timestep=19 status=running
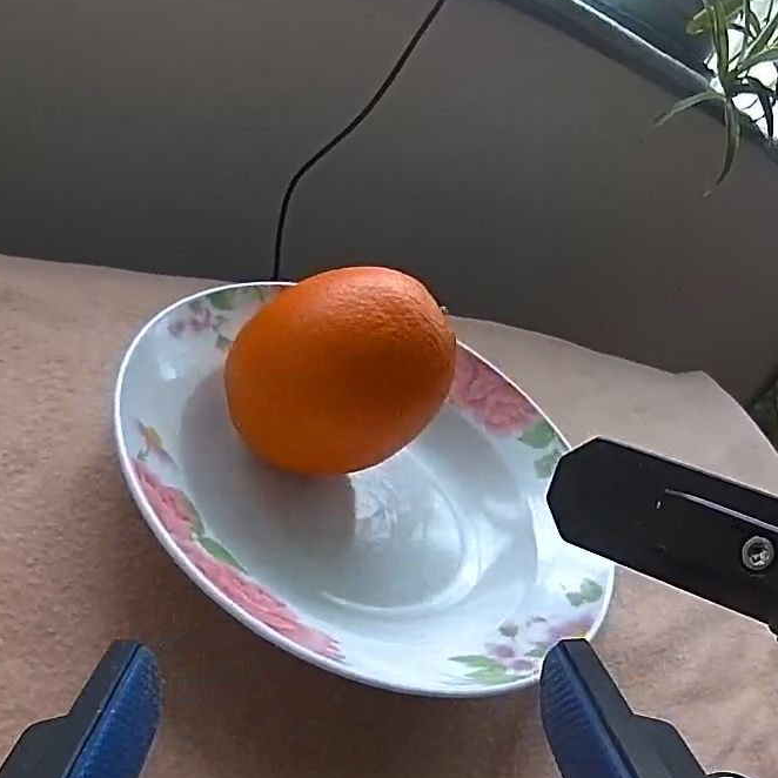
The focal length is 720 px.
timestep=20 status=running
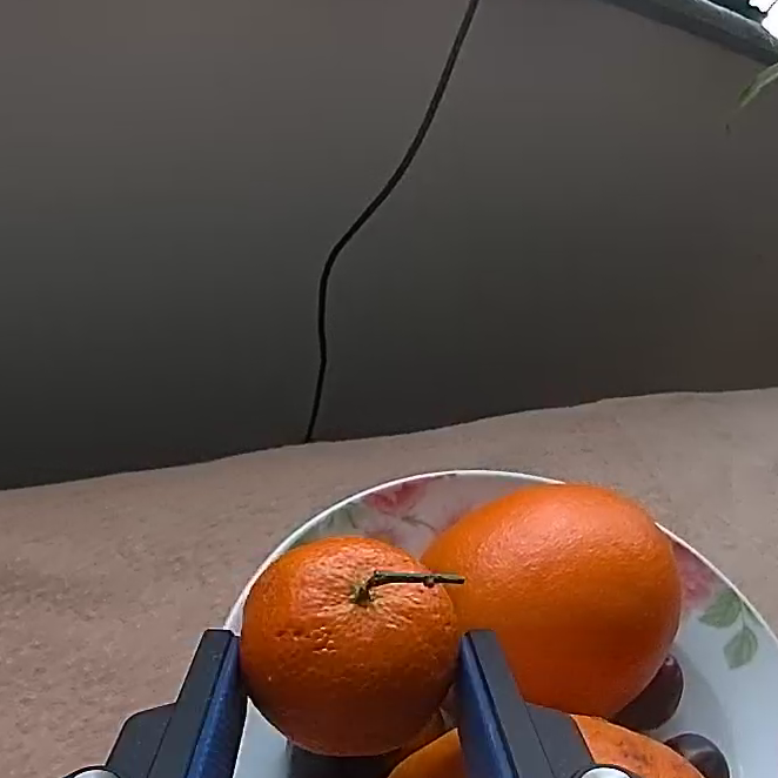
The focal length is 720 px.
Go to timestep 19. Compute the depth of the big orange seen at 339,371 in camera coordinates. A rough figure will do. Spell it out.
eight inches

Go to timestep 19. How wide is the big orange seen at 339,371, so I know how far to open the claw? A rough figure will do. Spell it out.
three inches

